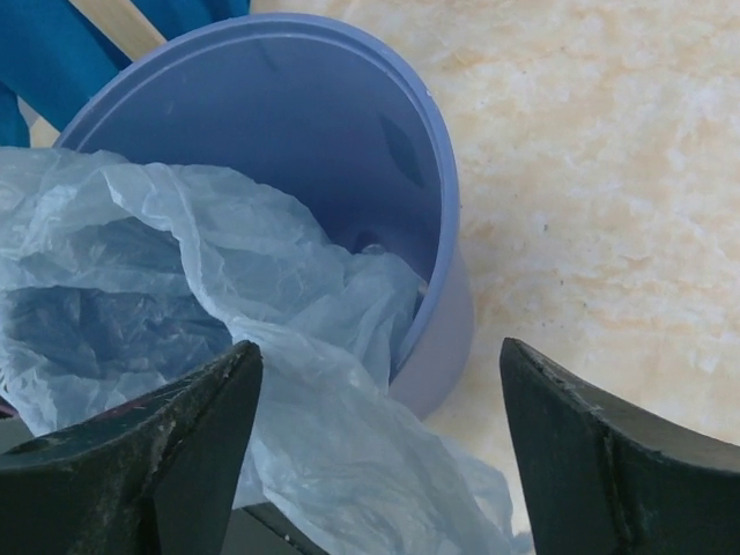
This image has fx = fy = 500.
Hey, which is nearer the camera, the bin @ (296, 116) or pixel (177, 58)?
pixel (177, 58)

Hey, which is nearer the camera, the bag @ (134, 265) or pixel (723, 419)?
bag @ (134, 265)

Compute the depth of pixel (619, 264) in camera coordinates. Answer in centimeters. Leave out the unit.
43.9

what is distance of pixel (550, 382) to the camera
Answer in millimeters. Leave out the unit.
105

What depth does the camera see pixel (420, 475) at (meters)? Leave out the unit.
0.164

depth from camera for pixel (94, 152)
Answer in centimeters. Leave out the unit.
30.6

